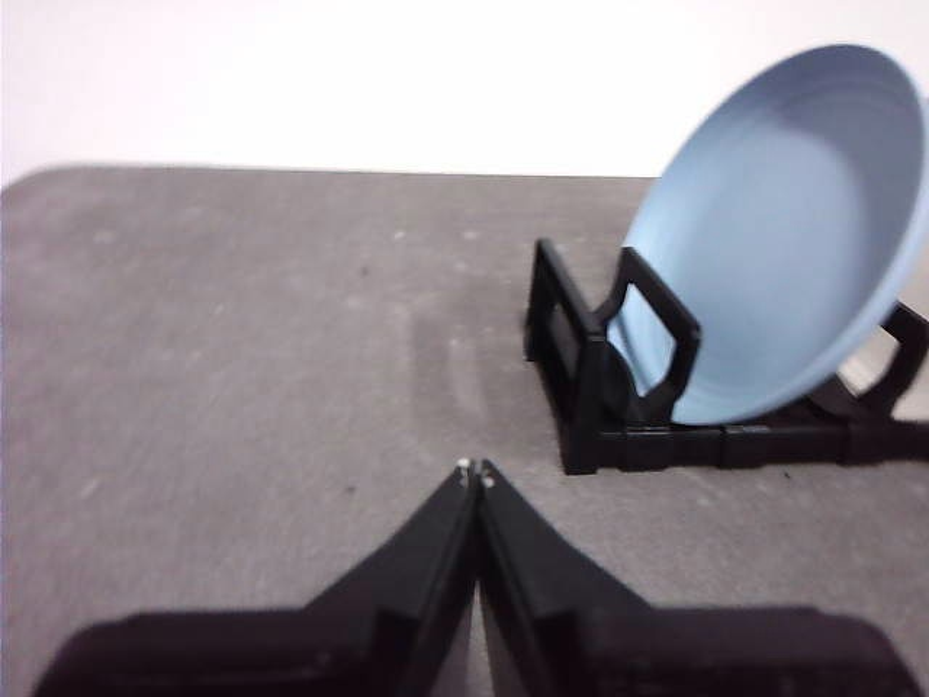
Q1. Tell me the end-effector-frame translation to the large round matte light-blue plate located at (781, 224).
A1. right by 15.9 centimeters, up by 1.2 centimeters and forward by 23.0 centimeters

